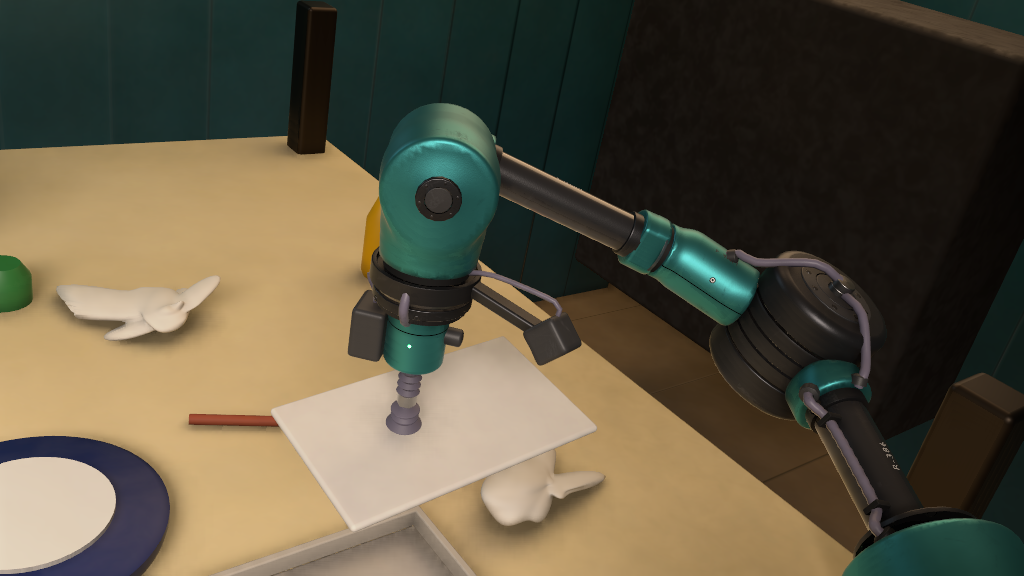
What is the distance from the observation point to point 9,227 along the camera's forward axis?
1.309m

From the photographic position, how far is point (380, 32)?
91.61 inches

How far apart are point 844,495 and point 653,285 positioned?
0.835 meters

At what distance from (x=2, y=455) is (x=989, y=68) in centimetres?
159.9

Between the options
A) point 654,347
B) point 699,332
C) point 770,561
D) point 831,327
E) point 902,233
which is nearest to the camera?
point 831,327

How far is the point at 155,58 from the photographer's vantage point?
2022 millimetres

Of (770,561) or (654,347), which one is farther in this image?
(654,347)

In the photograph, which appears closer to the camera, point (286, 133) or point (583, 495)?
point (583, 495)

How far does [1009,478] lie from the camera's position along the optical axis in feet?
7.702

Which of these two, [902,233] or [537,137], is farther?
[537,137]

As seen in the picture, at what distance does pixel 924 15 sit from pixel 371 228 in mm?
1257

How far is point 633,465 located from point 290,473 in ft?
1.306

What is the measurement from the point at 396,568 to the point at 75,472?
320 millimetres

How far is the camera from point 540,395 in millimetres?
671

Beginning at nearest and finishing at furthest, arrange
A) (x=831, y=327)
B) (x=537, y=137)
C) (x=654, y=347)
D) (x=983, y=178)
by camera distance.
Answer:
(x=831, y=327), (x=983, y=178), (x=537, y=137), (x=654, y=347)

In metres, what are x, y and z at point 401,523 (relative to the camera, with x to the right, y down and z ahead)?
(-0.108, 0.231, 0.884)

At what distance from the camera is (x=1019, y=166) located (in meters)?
1.703

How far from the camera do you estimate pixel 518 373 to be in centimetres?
68.8

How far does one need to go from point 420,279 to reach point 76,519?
0.481 metres

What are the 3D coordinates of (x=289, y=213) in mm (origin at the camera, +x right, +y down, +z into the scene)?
(-376, -126, 1522)

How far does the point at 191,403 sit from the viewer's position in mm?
1027

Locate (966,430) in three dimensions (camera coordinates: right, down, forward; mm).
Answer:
(394, 124, 781)

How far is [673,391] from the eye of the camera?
2826mm
